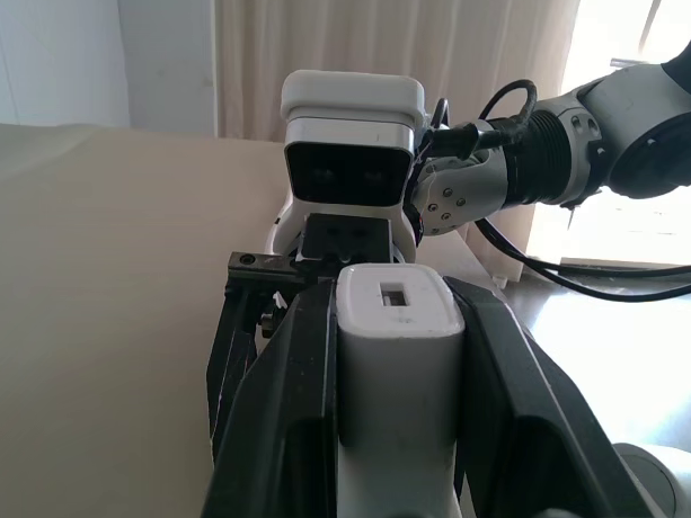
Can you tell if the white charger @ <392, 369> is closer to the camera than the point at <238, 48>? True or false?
true

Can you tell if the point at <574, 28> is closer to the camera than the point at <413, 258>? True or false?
false

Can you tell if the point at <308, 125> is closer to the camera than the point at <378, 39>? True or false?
true

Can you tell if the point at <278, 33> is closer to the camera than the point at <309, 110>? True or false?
false

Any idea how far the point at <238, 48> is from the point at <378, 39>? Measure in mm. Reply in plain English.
The straight-line distance between the point at <238, 48> and the point at <378, 39> is 424 mm.

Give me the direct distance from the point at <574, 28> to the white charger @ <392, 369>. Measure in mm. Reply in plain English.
The estimated distance from the white charger @ <392, 369> to the point at <574, 28> is 1624 mm.

